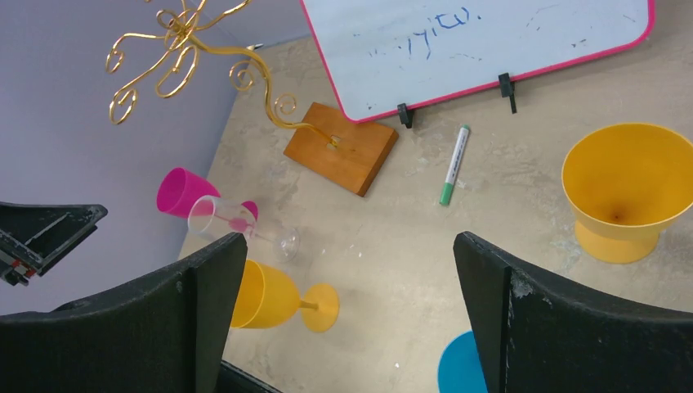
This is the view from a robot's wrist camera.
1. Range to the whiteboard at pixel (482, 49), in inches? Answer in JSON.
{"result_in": 18.6}
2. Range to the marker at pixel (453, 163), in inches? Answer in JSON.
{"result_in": 20.0}
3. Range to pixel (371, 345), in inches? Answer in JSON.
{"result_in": 19.5}
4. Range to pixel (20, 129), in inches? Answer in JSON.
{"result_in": 23.9}
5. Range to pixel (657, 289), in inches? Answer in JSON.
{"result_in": 13.9}
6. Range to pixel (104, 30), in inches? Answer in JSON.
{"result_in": 27.4}
